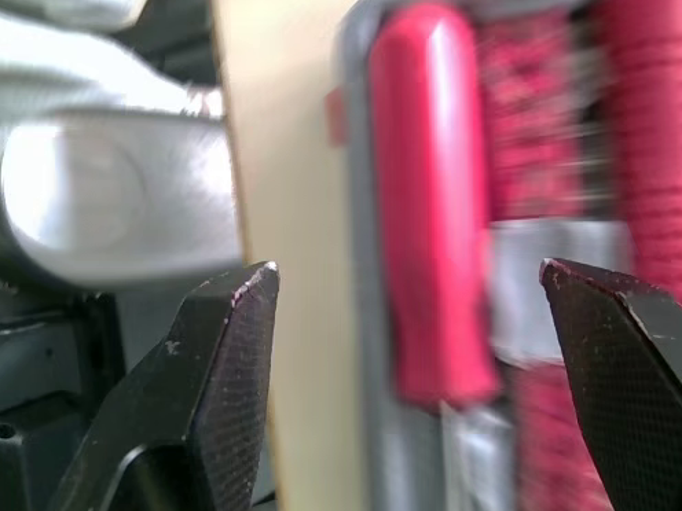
Query: Between the point at column 428, row 480 and the point at column 597, row 355, which is at greater depth?
Result: point at column 428, row 480
Query: How far are the red screwdriver @ column 432, row 208 and the point at column 477, row 499 from each other in inches? No need to be exact. Just the number.
Result: 3
Query: So how far is the point at column 436, row 13 from the point at column 597, row 355 in inches? No need to be exact. Just the number.
Result: 3
Query: Distance of the red screwdriver @ column 432, row 208 from the lens in inches? No need to be exact. Just the number.
Result: 5
Query: As seen in the photo, which lies farther from the camera: the point at column 436, row 13 or the point at column 624, row 339?
Result: point at column 436, row 13
Query: Can you tell how far the point at column 477, row 499 is from the camera in inches? No need to be exact. Just the number.
Result: 5
